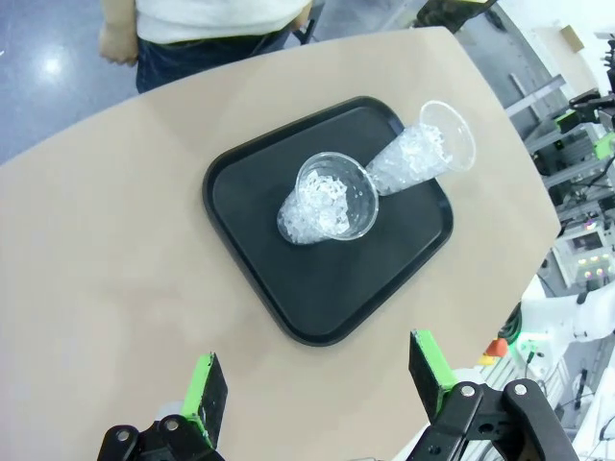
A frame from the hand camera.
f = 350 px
1. How far does the taller cup @ [423, 148] lie from the point of view of this shot?
A) 374 millimeters
B) 126 millimeters
C) 645 millimeters
D) 218 millimeters
A) 374 millimeters
2. How far does the shorter cup @ [327, 197] lie from the point of view of this shot?
A) 1458 millimeters
B) 375 millimeters
C) 739 millimeters
D) 190 millimeters
B) 375 millimeters
3. How far does the point at [475, 188] lie from the point of view of this shot?
A) 596 millimeters
B) 365 millimeters
A) 596 millimeters
